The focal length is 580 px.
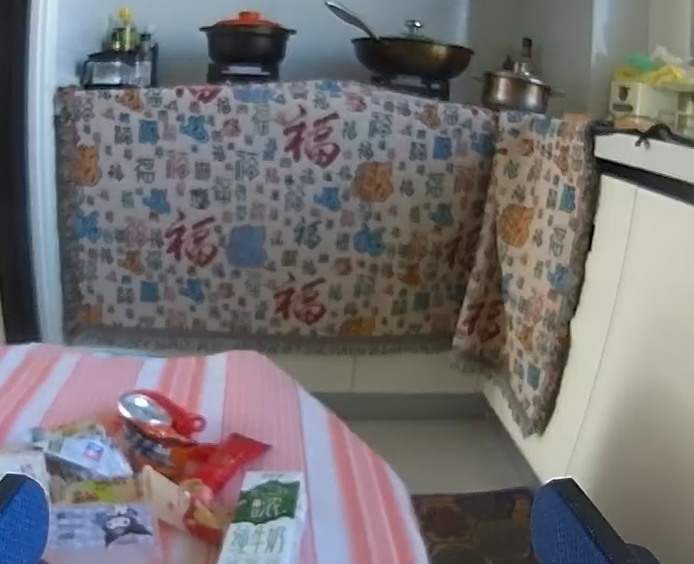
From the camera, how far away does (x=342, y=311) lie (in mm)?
1306

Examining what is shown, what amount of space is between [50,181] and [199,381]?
2.409 feet

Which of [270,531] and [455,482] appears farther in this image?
[455,482]

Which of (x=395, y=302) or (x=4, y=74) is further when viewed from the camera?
(x=395, y=302)

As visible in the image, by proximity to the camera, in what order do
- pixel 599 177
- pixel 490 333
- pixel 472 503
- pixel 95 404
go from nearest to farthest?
1. pixel 95 404
2. pixel 599 177
3. pixel 472 503
4. pixel 490 333

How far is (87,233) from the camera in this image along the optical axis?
1.173 metres

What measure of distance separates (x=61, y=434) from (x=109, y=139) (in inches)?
32.76

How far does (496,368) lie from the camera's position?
131.5cm

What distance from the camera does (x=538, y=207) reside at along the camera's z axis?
3.651 ft

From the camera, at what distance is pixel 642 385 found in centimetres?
81.5

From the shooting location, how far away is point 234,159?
1167mm

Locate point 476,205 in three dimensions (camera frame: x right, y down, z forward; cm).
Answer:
(29.1, -17.2, 127.4)

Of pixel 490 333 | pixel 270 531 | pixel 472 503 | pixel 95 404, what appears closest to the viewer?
pixel 270 531

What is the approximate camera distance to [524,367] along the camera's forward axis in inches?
45.20

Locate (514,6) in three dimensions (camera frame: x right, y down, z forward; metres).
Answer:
(0.566, -0.904, 1.699)

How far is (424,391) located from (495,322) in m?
0.269

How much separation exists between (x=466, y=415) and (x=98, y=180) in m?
1.069

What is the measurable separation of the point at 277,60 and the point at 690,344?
1.155 meters

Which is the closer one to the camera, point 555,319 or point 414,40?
point 555,319

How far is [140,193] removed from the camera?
1.164m

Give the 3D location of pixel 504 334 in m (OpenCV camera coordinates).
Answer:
(0.367, 0.119, 1.310)

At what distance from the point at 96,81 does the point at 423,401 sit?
1125 mm

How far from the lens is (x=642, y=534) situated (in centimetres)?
75.5
